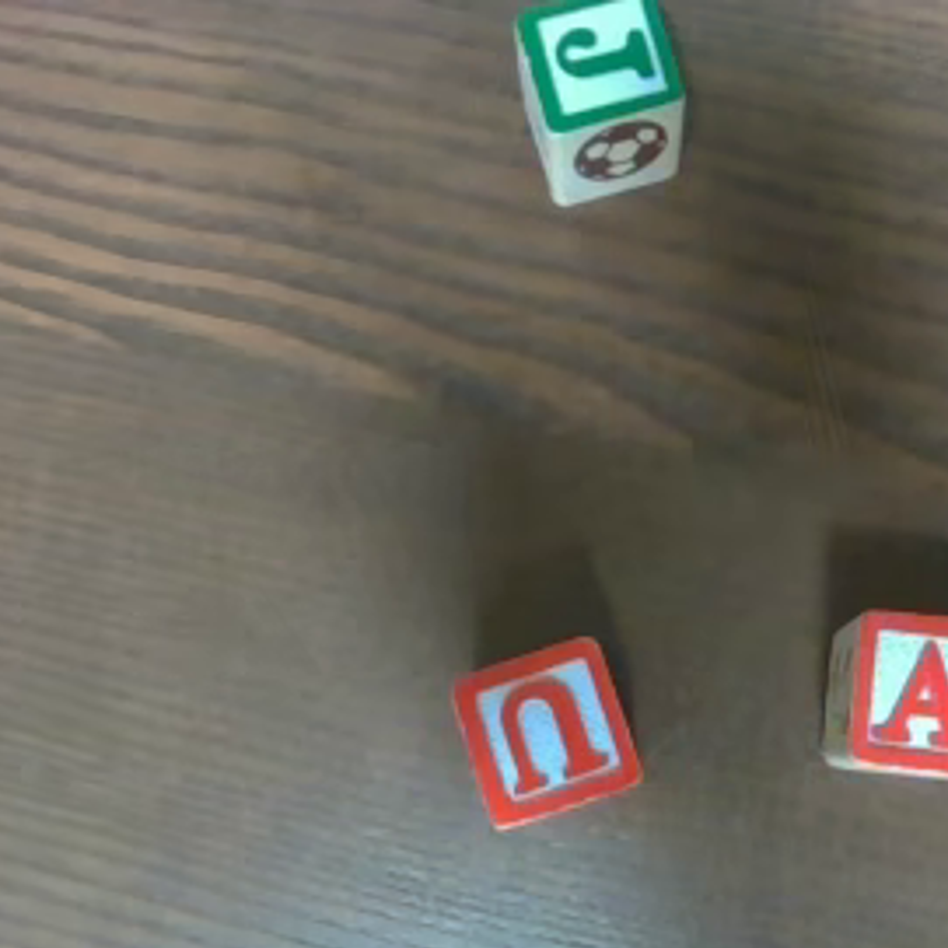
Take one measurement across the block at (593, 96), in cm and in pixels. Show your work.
Real size ≈ 3.2 cm
Opposite edges: (529, 113), (679, 75)
Size in pixels = √((679 - 529)² + (113 - 75)²) = 155 px
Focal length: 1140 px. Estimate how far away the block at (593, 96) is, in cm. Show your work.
Depth = focal length · real size / size in pixels = 1140 · 3.2 / 155 = 23.5 cm
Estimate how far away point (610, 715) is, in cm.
21.7
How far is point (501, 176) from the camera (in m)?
0.266
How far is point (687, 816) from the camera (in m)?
0.245
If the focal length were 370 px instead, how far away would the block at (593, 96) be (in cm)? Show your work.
Depth = focal length · real size / size in pixels = 370 · 3.2 / 155 = 7.6 cm
